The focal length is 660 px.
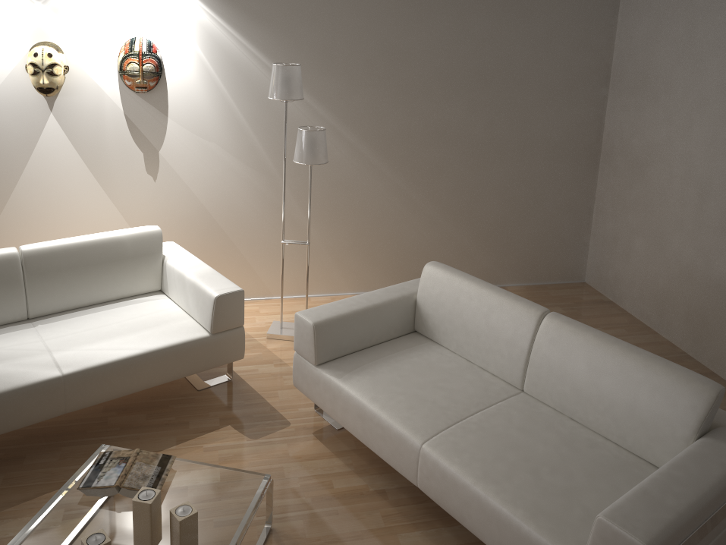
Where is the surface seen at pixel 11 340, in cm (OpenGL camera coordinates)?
(-164, -31, -317)

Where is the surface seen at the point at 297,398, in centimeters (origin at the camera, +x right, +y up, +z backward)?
(-34, -64, -359)

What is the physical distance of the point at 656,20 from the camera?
4181 mm

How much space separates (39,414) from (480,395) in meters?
1.88

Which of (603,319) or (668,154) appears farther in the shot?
(603,319)

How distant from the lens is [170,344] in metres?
3.26

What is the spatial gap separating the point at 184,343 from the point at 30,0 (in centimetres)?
222

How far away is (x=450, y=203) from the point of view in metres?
4.78

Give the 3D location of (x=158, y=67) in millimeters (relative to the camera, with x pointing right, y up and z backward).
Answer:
(-1260, 1251, -3934)

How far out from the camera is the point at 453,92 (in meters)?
4.48

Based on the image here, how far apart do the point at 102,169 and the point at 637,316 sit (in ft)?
12.1

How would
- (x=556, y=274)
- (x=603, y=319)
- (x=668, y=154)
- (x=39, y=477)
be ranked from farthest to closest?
(x=556, y=274) → (x=603, y=319) → (x=668, y=154) → (x=39, y=477)

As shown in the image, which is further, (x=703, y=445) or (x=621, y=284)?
(x=621, y=284)

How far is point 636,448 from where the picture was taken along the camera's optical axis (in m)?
2.60

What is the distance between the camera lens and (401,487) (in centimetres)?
300

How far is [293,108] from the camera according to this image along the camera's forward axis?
4261 millimetres

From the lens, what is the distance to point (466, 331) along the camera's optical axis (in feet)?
10.5

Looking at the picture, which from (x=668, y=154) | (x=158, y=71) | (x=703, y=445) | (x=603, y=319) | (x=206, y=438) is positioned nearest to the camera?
(x=703, y=445)

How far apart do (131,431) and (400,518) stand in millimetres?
1328

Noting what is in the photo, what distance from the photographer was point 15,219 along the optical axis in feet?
13.5

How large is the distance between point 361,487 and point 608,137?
3.19 metres

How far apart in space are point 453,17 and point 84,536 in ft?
11.7
